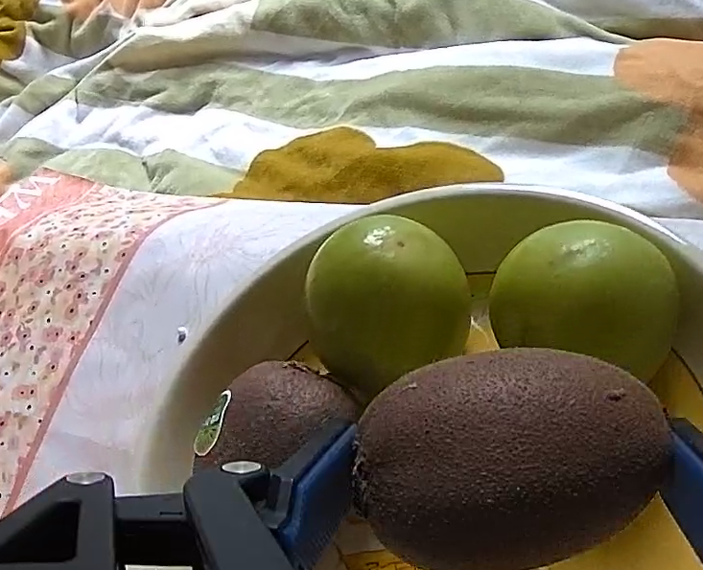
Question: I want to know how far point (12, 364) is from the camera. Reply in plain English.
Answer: Close to 33.3 cm.

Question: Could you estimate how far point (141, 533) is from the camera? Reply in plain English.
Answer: Roughly 9.1 cm.

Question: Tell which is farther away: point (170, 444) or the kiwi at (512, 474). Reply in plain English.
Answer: Point (170, 444).

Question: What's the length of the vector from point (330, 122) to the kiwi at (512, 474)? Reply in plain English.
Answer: Estimated: 59.3 cm.

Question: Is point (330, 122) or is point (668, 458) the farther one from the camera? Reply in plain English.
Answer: Point (330, 122) is farther.

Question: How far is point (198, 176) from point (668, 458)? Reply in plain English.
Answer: They're about 62.6 cm apart.

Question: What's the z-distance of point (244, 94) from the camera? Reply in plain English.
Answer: About 75.4 cm from the camera.

